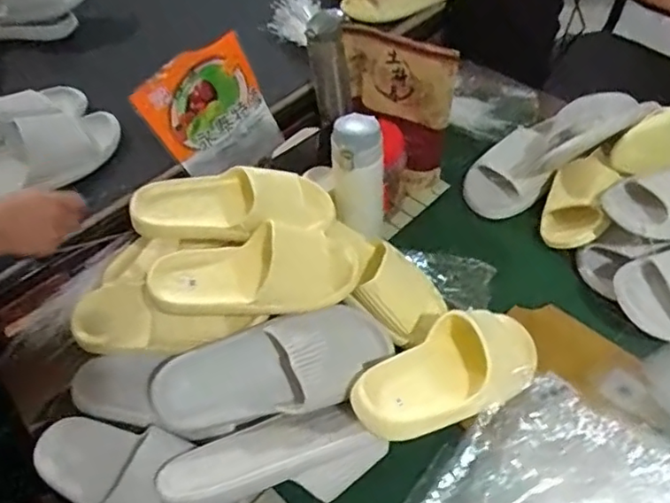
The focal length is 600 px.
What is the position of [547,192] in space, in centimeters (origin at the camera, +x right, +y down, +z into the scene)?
(30.3, -8.4, 86.2)

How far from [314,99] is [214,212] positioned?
0.320 m

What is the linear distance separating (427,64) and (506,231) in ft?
0.868

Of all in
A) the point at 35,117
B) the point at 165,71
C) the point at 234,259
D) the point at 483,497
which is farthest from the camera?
the point at 35,117

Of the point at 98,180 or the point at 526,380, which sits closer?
the point at 526,380

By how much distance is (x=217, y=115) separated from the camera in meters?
0.841

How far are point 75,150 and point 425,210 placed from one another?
0.517 meters

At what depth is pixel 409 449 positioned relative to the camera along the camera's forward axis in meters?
0.665

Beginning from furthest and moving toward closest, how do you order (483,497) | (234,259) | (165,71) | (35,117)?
(35,117) → (165,71) → (234,259) → (483,497)

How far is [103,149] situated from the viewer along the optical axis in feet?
2.807

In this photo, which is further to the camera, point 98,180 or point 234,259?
point 98,180

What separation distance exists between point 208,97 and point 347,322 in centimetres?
37.6

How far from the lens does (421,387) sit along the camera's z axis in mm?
648

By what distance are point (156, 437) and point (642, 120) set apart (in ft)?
2.275

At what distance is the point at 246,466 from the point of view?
1.973ft

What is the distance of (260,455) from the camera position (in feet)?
2.012

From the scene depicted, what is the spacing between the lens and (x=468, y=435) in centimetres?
64.6

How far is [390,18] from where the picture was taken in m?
1.069

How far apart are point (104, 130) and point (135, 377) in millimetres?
376

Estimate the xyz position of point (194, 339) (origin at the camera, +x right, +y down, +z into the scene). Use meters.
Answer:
(-0.165, 0.103, 0.704)

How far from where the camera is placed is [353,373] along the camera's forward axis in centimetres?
65.5

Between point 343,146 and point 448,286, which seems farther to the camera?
point 448,286

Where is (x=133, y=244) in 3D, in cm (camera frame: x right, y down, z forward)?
(-27.1, -0.9, 80.7)
